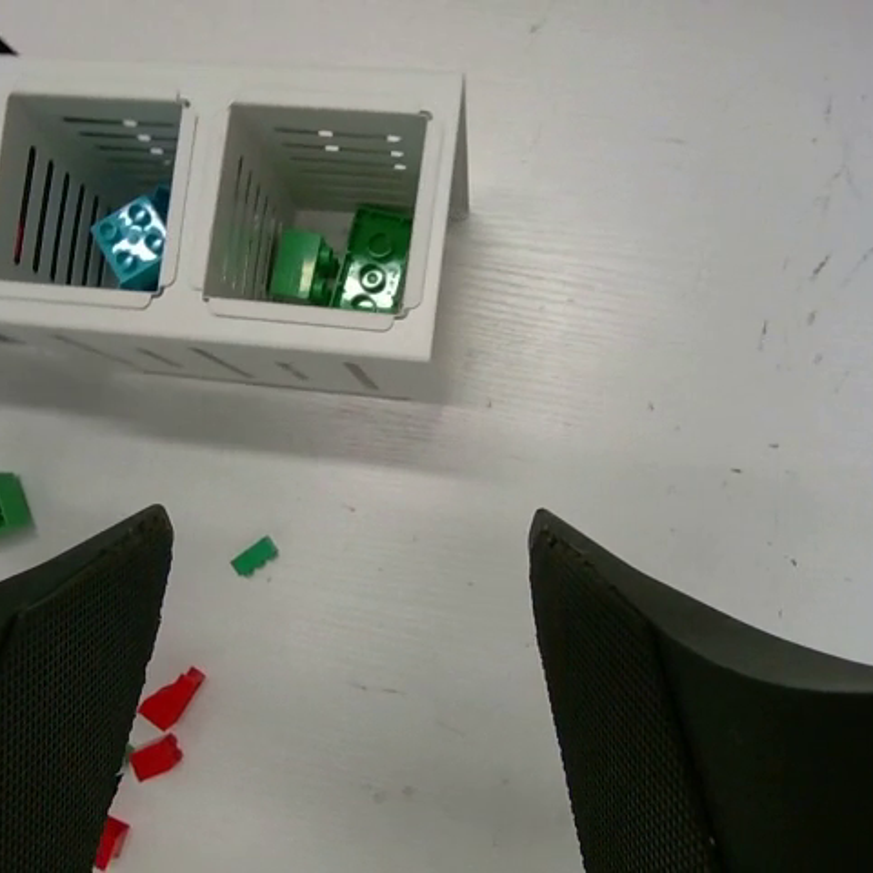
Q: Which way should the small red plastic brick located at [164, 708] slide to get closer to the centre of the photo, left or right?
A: right
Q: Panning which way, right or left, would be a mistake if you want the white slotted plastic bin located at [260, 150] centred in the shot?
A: right
